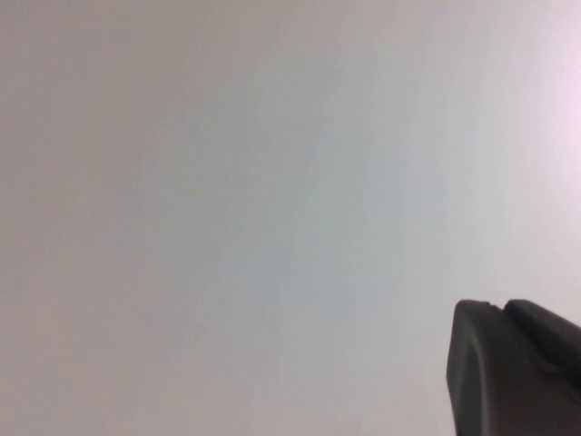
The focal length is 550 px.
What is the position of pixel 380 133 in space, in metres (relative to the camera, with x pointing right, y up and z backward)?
(0.099, 0.094, -0.569)

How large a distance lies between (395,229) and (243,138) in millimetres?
189

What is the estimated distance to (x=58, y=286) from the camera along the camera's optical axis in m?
0.566

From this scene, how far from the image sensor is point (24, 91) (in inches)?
20.60

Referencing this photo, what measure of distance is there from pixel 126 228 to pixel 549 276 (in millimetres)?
461

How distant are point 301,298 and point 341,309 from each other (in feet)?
0.152

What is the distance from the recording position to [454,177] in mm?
587

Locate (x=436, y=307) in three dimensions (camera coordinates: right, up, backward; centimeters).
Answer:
(16.8, -9.2, -61.4)

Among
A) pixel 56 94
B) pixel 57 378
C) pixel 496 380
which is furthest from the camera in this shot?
pixel 57 378

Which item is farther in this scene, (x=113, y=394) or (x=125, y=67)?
(x=113, y=394)

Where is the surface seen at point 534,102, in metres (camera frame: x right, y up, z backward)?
(0.260, 0.128, -0.578)

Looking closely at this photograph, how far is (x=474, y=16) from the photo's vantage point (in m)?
0.550

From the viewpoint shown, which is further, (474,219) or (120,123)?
(474,219)

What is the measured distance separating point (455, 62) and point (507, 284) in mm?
248

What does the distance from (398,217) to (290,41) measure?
0.214 meters

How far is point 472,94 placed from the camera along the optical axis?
57.0 cm

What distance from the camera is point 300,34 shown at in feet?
1.765

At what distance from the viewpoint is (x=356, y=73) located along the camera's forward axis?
55.2 centimetres

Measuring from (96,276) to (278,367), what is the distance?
0.713 ft

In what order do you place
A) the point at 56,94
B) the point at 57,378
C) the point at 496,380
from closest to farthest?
1. the point at 496,380
2. the point at 56,94
3. the point at 57,378

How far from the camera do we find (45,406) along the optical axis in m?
0.585

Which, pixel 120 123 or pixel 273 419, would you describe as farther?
pixel 273 419

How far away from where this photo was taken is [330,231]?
1.921ft
